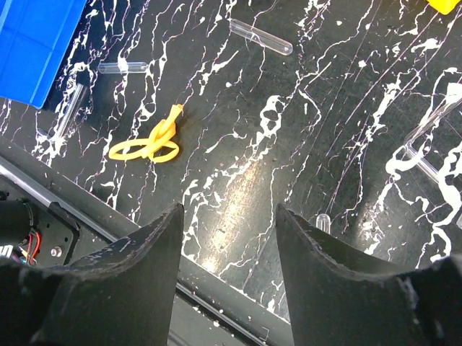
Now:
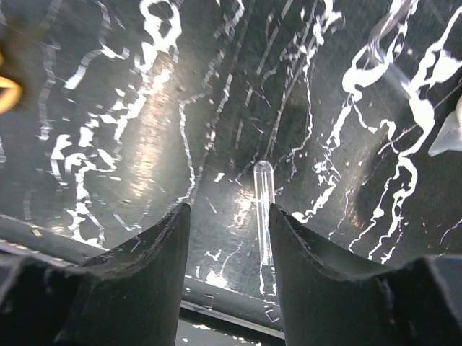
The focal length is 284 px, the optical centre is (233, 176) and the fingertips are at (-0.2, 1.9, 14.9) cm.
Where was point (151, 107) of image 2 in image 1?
[253, 169]
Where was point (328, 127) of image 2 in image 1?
[374, 196]
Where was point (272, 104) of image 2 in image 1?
[334, 176]
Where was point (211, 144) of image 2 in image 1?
[289, 198]
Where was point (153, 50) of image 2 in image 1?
[262, 136]
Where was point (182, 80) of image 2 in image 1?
[276, 154]
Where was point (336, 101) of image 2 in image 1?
[380, 179]
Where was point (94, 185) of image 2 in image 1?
[204, 215]
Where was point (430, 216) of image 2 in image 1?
out of view
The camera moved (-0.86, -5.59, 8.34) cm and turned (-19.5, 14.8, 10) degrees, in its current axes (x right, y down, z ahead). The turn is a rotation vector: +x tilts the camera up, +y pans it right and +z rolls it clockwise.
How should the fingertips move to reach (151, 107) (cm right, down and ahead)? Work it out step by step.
Same point in image 1: (253, 169)
Lens distortion: small
Without the rotation = (253, 169) rotated by (19.5, -14.8, -10) degrees = (167, 69)
Disparity in y = 69 - 107 = -38 px
Pixels from centre = 69 - 176 = -107 px
Depth = (focal length × move down - pixels from centre × move ahead) / disparity = (284 × (-5.59) - (-107) × 8.34) / (-38) = (-1587.56 - (-892.38)) / (-38) = -695.18 / (-38) = 18.3 cm
Right of the camera = (x - centre x) × depth / focal length = (151 - 233) × 18.3 / 284 = -5.3 cm
Down from the camera = (y - centre y) × depth / focal length = (107 - 176) × 18.3 / 284 = -4.4 cm
Offset = (right, down, depth) - fingertips = (-5.3, -4.4, 18.3) - (-0.2, 1.9, 14.9) = (-5.1, -6.3, 3.4) cm
Between the fingers? no
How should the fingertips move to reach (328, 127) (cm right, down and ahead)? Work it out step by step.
Same point in image 1: (374, 196)
Lens distortion: small
Without the rotation = (374, 196) rotated by (19.5, -14.8, -10) degrees = (288, 82)
Disparity in y = 82 - 127 = -45 px
Pixels from centre = 82 - 176 = -94 px
Depth = (focal length × move down - pixels from centre × move ahead) / disparity = (284 × (-5.59) - (-94) × 8.34) / (-45) = (-1587.56 - (-783.96)) / (-45) = -803.6 / (-45) = 17.9 cm
Right of the camera = (x - centre x) × depth / focal length = (328 - 233) × 17.9 / 284 = 6.0 cm
Down from the camera = (y - centre y) × depth / focal length = (127 - 176) × 17.9 / 284 = -3.1 cm
Offset = (right, down, depth) - fingertips = (6.0, -3.1, 17.9) - (-0.2, 1.9, 14.9) = (6.2, -5.0, 3.0) cm
Between the fingers? no
